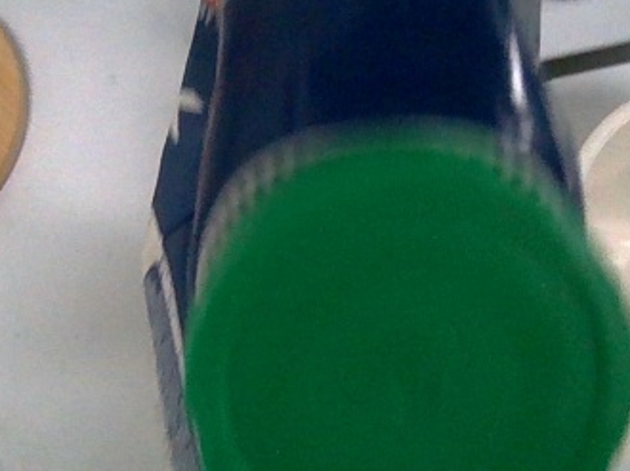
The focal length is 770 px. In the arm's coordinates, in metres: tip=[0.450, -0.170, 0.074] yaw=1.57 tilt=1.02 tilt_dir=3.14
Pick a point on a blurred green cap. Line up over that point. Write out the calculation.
Blurred green cap: at (409, 376)
Spot straight below the gripper: (343, 375)
Gap right in the image ~ -0.001 m
Gap up in the image ~ -0.014 m
Image right, in the arm's axes = (cos(yaw), sin(yaw)) = (cos(1.57), sin(1.57)) = (0.001, 1.000)
Image up, in the arm's axes = (-sin(yaw), cos(yaw)) = (-1.000, 0.001)
Move = gap right * image right + gap up * image up = -0.001 * (0.001, 1.000) + (-0.014) * (-1.000, 0.001) = (0.014, -0.001) m
Goal = tip + move = (0.450, -0.170) + (0.014, -0.001) = (0.464, -0.171) m
Distance to move = sqrt(0.014**2 + (-0.001)**2) = 0.014 m
Lined up to begin with (within 0.02 m)? 0.014 < 0.02, so yes
